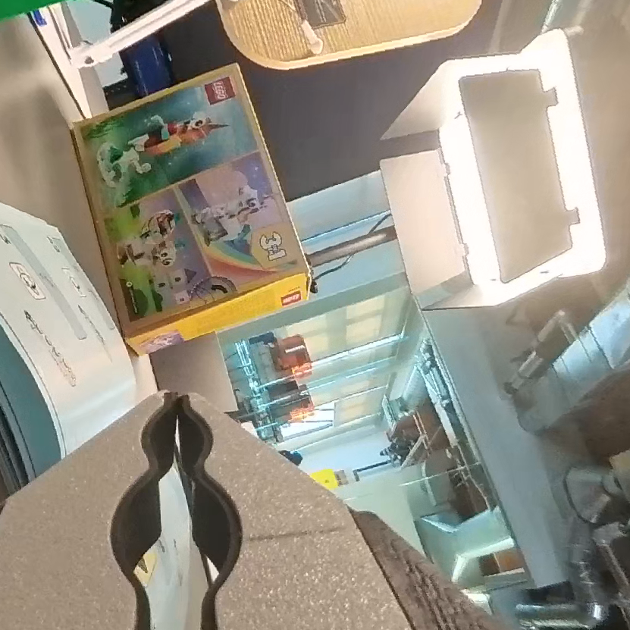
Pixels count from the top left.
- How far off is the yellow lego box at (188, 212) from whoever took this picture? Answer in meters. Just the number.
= 0.478
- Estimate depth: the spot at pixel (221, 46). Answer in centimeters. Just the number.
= 189.8
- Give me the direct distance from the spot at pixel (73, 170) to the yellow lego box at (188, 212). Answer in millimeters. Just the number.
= 94
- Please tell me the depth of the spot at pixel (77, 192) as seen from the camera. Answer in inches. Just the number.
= 17.8
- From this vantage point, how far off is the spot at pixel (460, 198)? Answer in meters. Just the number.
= 0.878
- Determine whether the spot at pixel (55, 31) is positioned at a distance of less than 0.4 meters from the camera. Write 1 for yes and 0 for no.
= 0
